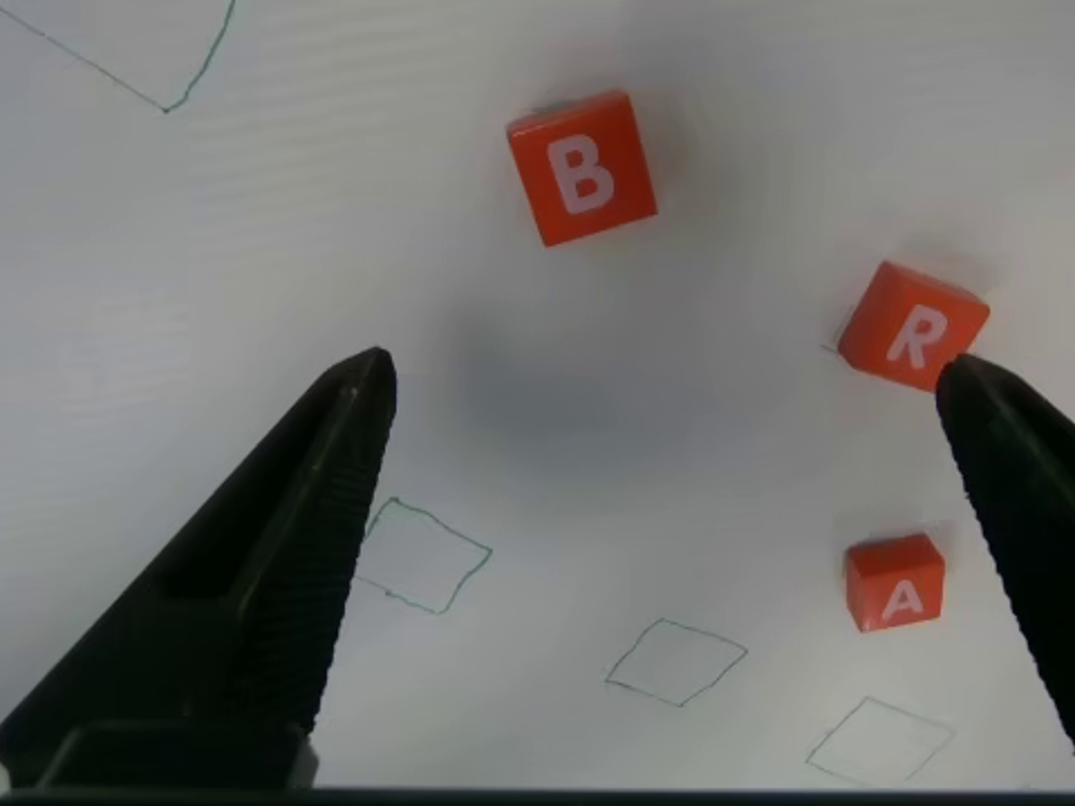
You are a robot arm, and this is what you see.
Under the rule 'ignore the square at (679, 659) unless it is the nearer of it and the block at (576, 144) to the lens', is the square ignored? yes
Which would a lidar pulse from the camera bounce back from sooner: the square or the block at (576, 144)? the block
In pixel coordinates with the origin at the top-left and y increasing downward, which has the smaller y value: the square or the block at (576, 144)? the block
